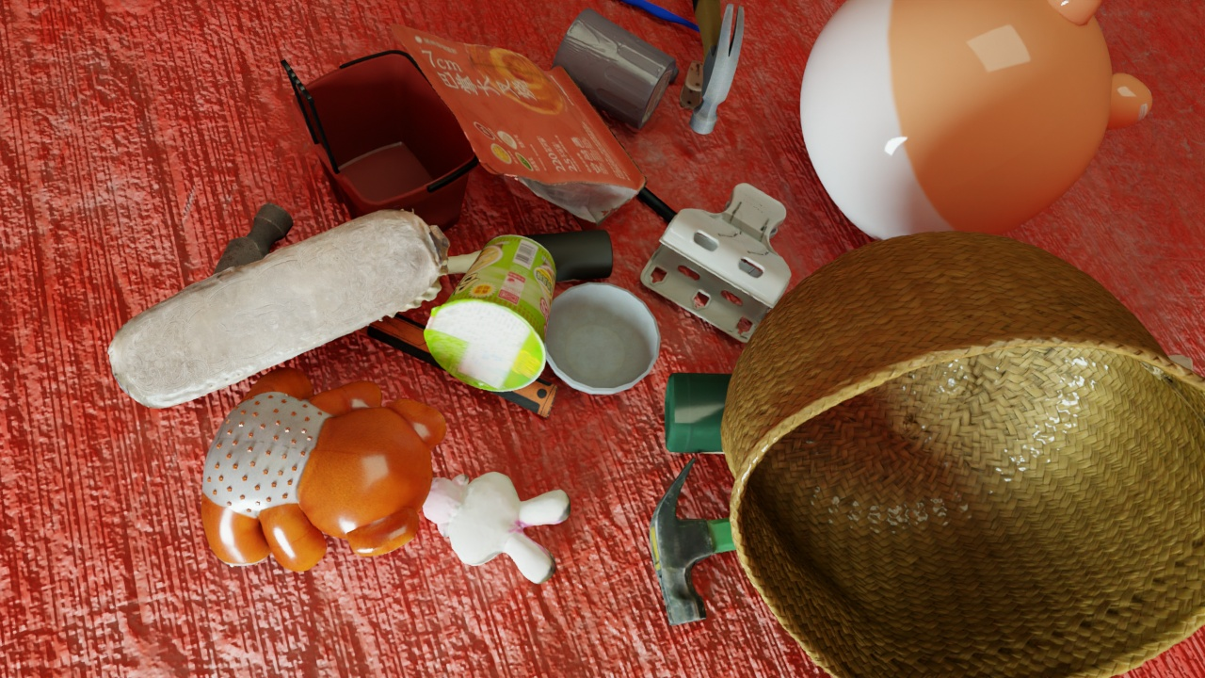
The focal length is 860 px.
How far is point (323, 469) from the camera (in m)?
0.625
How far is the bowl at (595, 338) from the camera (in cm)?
77.3
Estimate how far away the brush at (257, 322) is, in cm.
68.0
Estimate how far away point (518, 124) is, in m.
0.710
